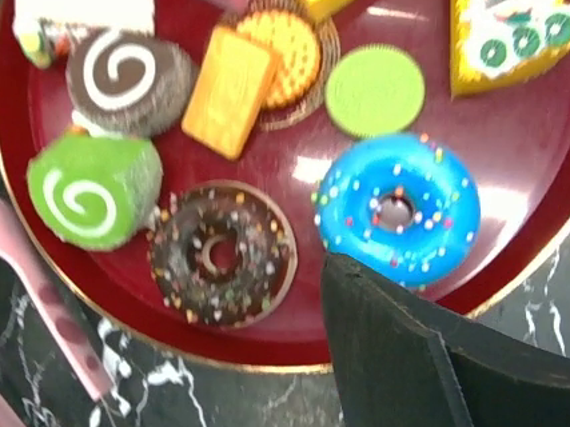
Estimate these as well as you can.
The spot at (x=268, y=222) is at a depth of 26.0 cm.
The camera is separated from the spot at (x=481, y=286) by 26.2 cm.
A string stretched from the spot at (x=314, y=31) to the spot at (x=256, y=316) would measure 14.2 cm.
The distance from the camera to the spot at (x=297, y=247) is 27.8 cm.
The distance from the camera to the spot at (x=498, y=95) is 27.8 cm.
The image puts the spot at (x=314, y=31) at a depth of 29.0 cm.
The real-world distance between the spot at (x=297, y=247) and the spot at (x=268, y=222) is approximately 2.5 cm.
